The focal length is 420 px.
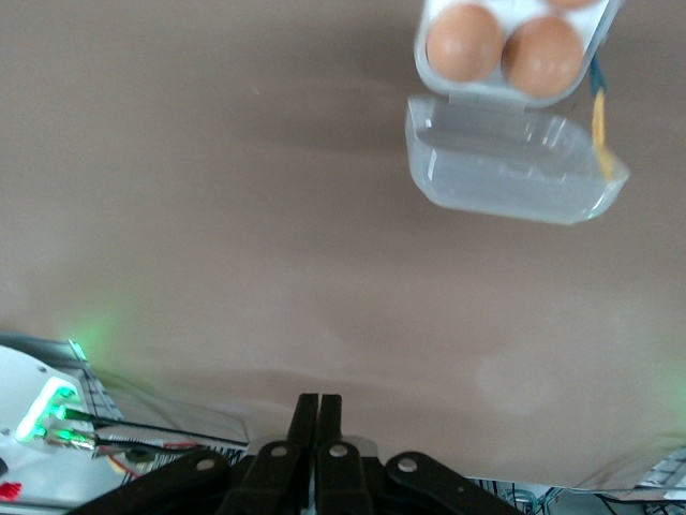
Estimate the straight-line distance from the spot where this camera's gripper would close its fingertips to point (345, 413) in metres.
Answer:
0.446

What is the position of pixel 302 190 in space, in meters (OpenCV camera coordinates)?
(-0.037, -0.060, 0.351)

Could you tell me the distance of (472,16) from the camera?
226 mm

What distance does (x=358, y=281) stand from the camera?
41.5cm

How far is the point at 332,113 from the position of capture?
12.03 inches

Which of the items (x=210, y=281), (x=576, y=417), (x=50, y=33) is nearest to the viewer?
(x=50, y=33)

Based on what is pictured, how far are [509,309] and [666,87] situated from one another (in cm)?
22.7

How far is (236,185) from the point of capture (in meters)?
0.352

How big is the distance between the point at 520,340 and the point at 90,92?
0.462 metres

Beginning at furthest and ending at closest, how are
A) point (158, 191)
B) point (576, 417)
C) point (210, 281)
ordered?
point (576, 417)
point (210, 281)
point (158, 191)

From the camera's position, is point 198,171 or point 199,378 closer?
point 198,171

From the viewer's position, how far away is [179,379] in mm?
562

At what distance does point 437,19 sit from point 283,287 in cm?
27.9

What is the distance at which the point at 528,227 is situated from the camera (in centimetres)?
35.7

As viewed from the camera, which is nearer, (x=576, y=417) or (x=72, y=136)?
(x=72, y=136)

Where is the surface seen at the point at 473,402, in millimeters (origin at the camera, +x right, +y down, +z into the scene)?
(167, 185, 544)

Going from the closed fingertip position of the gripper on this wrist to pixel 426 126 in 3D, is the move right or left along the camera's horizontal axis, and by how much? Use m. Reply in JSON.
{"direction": "right", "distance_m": 0.060}

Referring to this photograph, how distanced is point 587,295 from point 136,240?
17.43 inches

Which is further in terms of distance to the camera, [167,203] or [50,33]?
[167,203]

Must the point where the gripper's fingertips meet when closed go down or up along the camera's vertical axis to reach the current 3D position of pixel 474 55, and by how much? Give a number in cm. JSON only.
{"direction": "up", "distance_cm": 17.7}

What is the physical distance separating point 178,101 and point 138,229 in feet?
0.464

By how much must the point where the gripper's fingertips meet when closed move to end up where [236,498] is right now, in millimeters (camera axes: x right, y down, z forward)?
(-14, -10, -74)

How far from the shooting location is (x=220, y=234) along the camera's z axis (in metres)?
0.389

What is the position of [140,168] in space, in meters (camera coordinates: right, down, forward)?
(-0.173, -0.079, 0.348)

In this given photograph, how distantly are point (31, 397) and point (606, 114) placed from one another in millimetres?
684

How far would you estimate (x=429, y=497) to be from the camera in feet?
0.318

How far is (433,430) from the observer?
59.8 cm
